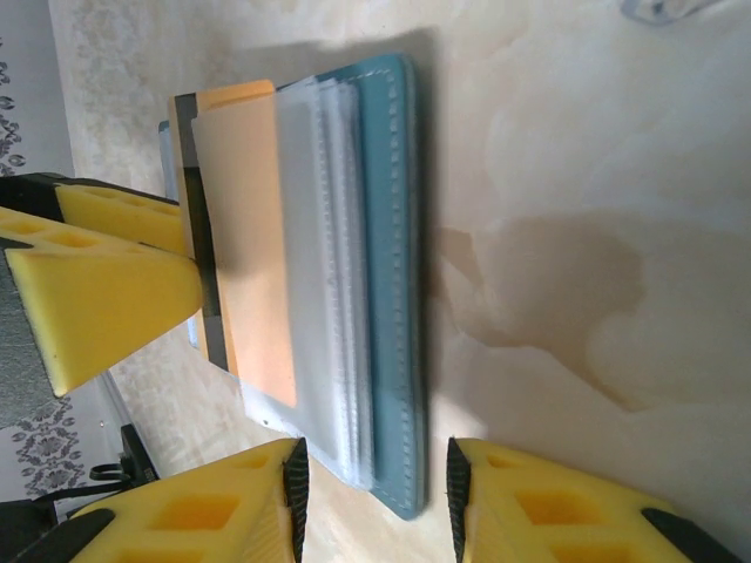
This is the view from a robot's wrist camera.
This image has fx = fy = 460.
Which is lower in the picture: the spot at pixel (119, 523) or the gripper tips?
The spot at pixel (119, 523)
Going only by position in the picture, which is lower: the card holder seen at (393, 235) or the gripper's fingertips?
The gripper's fingertips
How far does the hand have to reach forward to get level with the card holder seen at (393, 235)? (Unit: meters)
About 0.018 meters
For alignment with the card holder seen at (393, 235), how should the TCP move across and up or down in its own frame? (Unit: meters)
Right: 0.003 meters, up: 0.042 meters
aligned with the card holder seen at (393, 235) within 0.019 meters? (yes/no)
No
